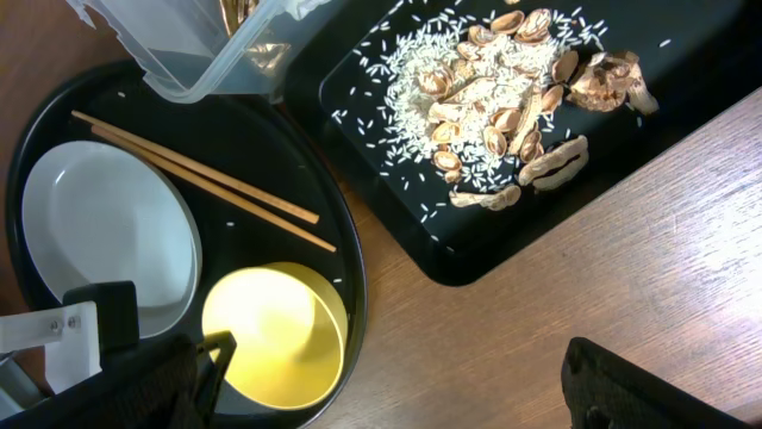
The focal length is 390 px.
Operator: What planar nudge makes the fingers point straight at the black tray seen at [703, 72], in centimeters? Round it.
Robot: 20 centimeters to the right and 5 centimeters up, roughly.
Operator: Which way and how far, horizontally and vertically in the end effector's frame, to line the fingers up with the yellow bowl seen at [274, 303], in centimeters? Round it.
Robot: In the gripper's own frame, pointing the fingers straight at the yellow bowl seen at [274, 303] calls for a shift of 9 centimeters to the left and 14 centimeters down.
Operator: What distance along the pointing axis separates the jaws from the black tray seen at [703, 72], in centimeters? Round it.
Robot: Around 18 centimeters forward.
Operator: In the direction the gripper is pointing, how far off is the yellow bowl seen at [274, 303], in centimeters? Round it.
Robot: Approx. 20 centimeters.
